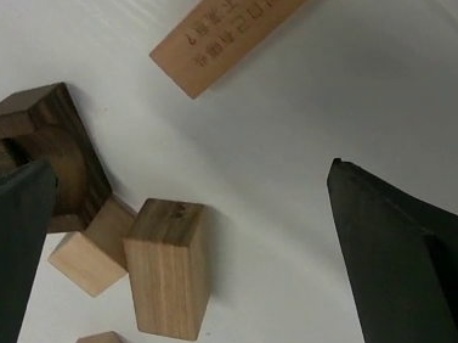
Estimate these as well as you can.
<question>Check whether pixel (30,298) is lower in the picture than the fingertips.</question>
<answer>Yes.</answer>
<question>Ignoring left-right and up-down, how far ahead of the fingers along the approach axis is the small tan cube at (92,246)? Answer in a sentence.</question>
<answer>Moving straight along its axis, the tool tip reaches the level of the small tan cube at (92,246) after 0.9 centimetres.</answer>
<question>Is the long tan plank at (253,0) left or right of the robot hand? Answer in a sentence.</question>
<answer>Relative to the gripper, the long tan plank at (253,0) is on the right.</answer>
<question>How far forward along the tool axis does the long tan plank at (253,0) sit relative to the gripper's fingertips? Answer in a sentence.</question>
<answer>In the pointing direction, the distance still to close between the jaws and the long tan plank at (253,0) is 5.0 centimetres.</answer>
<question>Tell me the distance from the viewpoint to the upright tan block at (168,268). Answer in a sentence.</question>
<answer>From the viewpoint of this photo, the upright tan block at (168,268) is 20.3 centimetres away.</answer>
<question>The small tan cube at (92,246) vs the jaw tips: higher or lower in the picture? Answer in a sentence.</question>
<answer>The small tan cube at (92,246) is lower in the picture.</answer>
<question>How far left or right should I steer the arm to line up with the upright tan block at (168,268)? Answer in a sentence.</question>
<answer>Measured left/right from the fingertips, the upright tan block at (168,268) sits 1.2 centimetres to the left.</answer>
